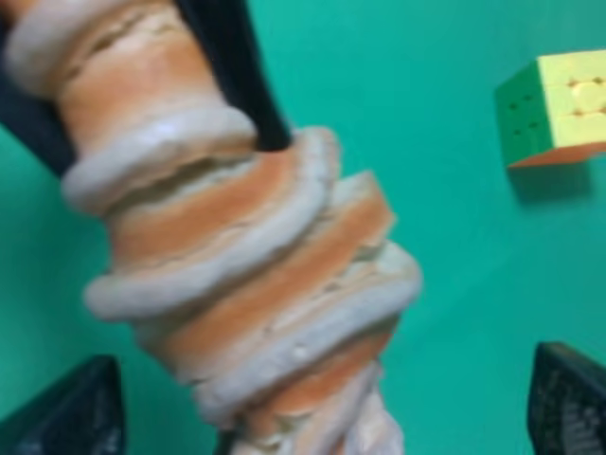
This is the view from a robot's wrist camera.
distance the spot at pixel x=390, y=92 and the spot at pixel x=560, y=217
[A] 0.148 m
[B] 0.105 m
[A]
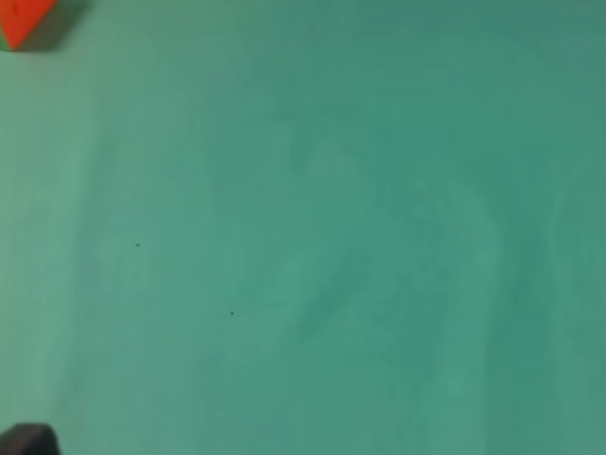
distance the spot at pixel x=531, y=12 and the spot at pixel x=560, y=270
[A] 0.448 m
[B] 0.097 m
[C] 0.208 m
[C]
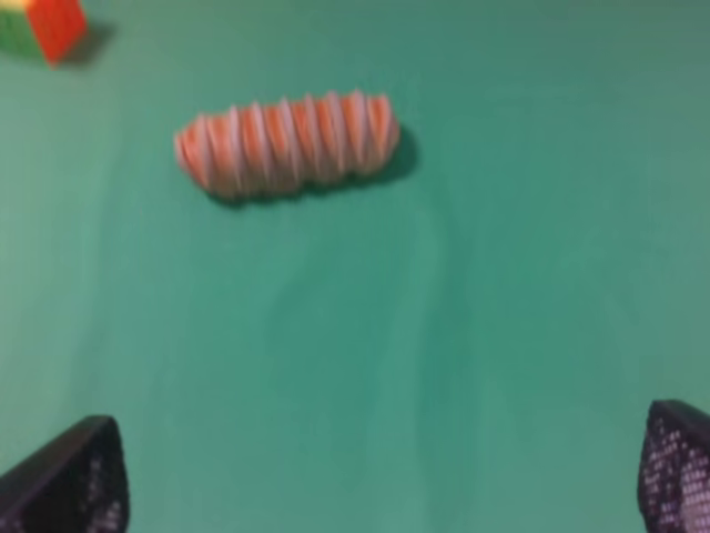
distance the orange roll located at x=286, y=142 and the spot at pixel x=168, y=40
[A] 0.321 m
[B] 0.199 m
[B]
